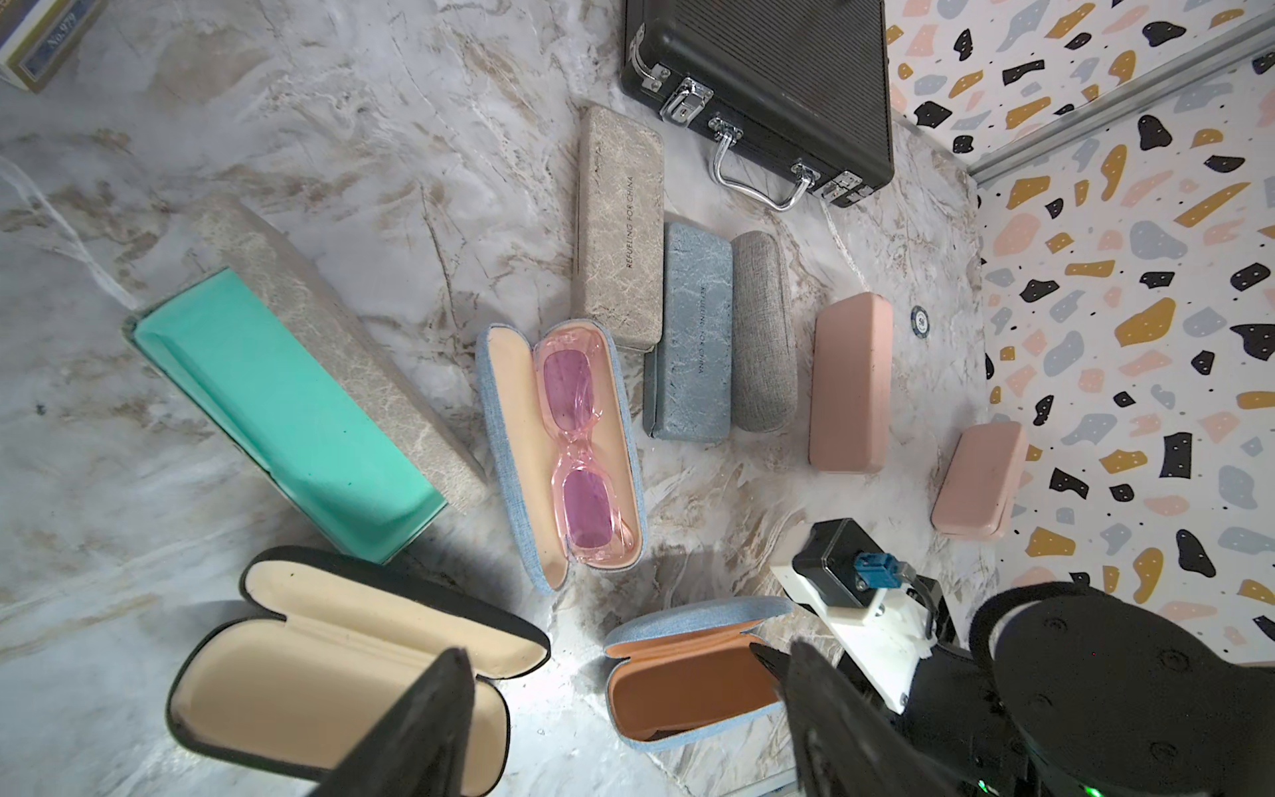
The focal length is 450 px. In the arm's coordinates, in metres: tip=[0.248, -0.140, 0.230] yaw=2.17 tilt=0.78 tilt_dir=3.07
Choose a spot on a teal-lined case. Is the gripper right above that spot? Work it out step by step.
Teal-lined case: at (277, 401)
Going straight down, the gripper lands at: (447, 537)
Error right in the image ≈ -0.090 m
Error up in the image ≈ 0.076 m
Image right, in the arm's axes = (cos(yaw), sin(yaw)) = (cos(2.17), sin(2.17)) = (-0.564, 0.826)
Image up, in the arm's axes = (-sin(yaw), cos(yaw)) = (-0.826, -0.564)
Move = error right × image right + error up × image up = -0.090 × (-0.564, 0.826) + 0.076 × (-0.826, -0.564) = (-0.012, -0.117) m
New position = tip + move = (0.248, -0.140) + (-0.012, -0.117) = (0.236, -0.257) m
Distance to move = √((-0.012)² + (-0.117)²) = 0.118 m
Lined up (within 0.02 m)? 0.118 ≥ 0.02, so no
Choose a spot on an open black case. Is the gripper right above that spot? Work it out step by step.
Open black case: at (331, 668)
Going straight down, the gripper lands at: (447, 537)
Error right in the image ≈ -0.058 m
Error up in the image ≈ -0.061 m
Image right, in the arm's axes = (cos(yaw), sin(yaw)) = (cos(2.17), sin(2.17)) = (-0.564, 0.826)
Image up, in the arm's axes = (-sin(yaw), cos(yaw)) = (-0.826, -0.564)
Move = error right × image right + error up × image up = -0.058 × (-0.564, 0.826) + (-0.061) × (-0.826, -0.564) = (0.083, -0.014) m
New position = tip + move = (0.248, -0.140) + (0.083, -0.014) = (0.331, -0.154) m
Distance to move = √(0.083² + (-0.014)²) = 0.084 m
Lined up (within 0.02 m)? 0.084 ≥ 0.02, so no
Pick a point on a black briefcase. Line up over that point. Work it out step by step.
Black briefcase: at (758, 77)
Going straight down, the gripper lands at: (447, 537)
Error right in the image ≈ 0.219 m
Error up in the image ≈ 0.341 m
Image right, in the arm's axes = (cos(yaw), sin(yaw)) = (cos(2.17), sin(2.17)) = (-0.564, 0.826)
Image up, in the arm's axes = (-sin(yaw), cos(yaw)) = (-0.826, -0.564)
Move = error right × image right + error up × image up = 0.219 × (-0.564, 0.826) + 0.341 × (-0.826, -0.564) = (-0.405, -0.011) m
New position = tip + move = (0.248, -0.140) + (-0.405, -0.011) = (-0.157, -0.151) m
Distance to move = √((-0.405)² + (-0.011)²) = 0.405 m
Lined up already (within 0.02 m)? 0.405 ≥ 0.02, so no
